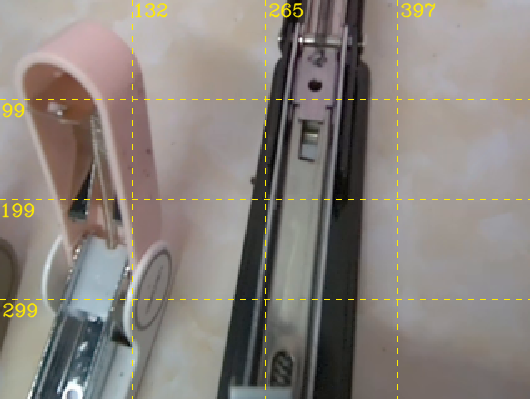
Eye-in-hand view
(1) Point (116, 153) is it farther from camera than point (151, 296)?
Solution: No.
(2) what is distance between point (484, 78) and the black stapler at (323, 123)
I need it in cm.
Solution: 6.6 centimeters.
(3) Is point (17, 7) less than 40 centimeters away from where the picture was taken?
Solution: Yes.
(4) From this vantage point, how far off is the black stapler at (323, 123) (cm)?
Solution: 13.0 centimeters.
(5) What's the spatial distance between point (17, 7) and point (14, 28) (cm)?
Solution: 0.9 centimeters.
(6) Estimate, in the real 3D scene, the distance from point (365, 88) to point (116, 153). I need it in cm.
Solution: 7.8 centimeters.
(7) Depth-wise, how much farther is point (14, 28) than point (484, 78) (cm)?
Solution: 2.7 centimeters.
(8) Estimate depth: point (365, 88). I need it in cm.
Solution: 14.4 centimeters.
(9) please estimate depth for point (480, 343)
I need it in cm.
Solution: 13.5 centimeters.
